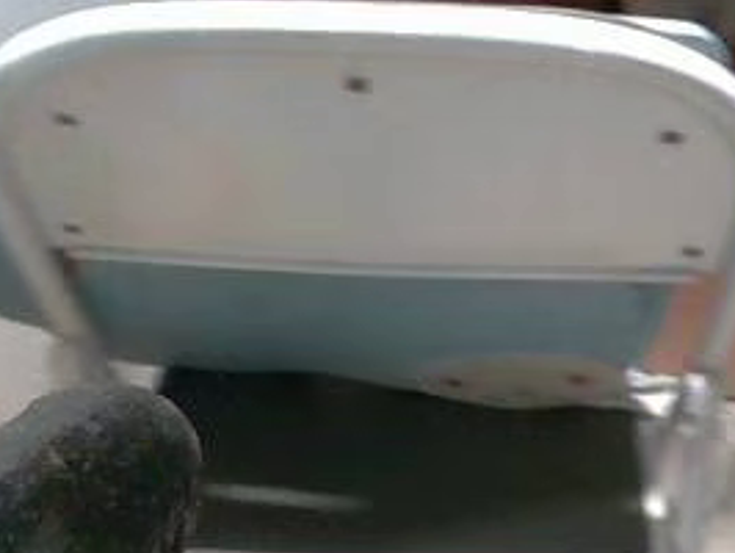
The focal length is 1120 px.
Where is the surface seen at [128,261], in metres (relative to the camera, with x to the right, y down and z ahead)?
(-0.143, -0.007, 0.677)

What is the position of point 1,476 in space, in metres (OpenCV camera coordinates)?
(-0.025, 0.014, 0.075)

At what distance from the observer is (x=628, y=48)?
514 millimetres

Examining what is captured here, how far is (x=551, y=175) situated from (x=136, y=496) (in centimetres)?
50.0

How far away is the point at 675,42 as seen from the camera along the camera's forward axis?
0.539 m

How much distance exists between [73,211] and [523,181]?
255 millimetres

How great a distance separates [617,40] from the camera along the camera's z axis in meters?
0.515

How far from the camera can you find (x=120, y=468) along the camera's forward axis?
89 millimetres

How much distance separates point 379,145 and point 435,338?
0.817ft

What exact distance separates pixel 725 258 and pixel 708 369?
4.70 inches

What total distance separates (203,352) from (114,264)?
158mm

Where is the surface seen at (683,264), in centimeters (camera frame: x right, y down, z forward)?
(18.3, -0.6, 63.4)

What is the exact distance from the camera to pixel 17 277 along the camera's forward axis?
72.2 centimetres

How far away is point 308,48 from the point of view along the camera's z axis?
20.48 inches

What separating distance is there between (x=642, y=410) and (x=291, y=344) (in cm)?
27.3

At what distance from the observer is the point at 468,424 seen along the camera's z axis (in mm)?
834

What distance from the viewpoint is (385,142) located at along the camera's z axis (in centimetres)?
56.0

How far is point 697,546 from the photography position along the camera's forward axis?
0.733 m
